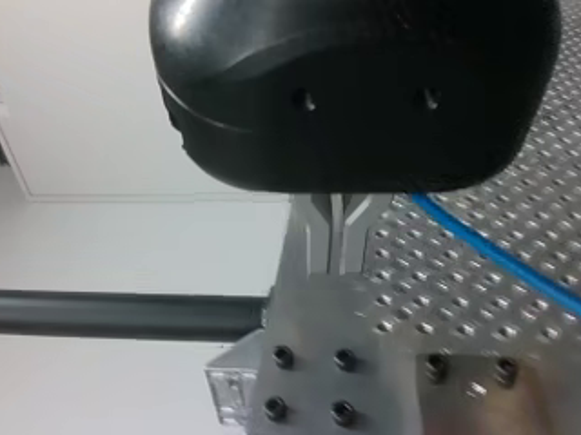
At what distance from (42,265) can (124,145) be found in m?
0.388

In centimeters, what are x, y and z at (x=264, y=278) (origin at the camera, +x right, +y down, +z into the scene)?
(-6.3, 14.6, 132.0)

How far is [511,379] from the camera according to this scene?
0.803 feet

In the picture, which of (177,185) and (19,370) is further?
(177,185)

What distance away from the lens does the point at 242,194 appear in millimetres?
1594

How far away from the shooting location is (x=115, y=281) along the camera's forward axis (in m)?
1.365

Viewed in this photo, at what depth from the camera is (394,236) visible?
345 mm

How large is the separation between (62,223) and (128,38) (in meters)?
0.569

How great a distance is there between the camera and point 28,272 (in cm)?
142.2

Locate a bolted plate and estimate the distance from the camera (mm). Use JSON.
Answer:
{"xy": [358, 361], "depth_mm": 267}

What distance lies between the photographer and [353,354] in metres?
0.265

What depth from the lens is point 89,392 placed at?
3.621 ft

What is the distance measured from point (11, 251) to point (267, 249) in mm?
704

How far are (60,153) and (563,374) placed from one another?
61.86 inches

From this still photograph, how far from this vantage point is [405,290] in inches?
12.10

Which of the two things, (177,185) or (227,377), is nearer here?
(227,377)

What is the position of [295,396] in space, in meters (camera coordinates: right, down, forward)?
(0.002, 0.083, 0.253)

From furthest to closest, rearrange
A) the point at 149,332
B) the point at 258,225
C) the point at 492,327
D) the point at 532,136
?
1. the point at 258,225
2. the point at 532,136
3. the point at 149,332
4. the point at 492,327
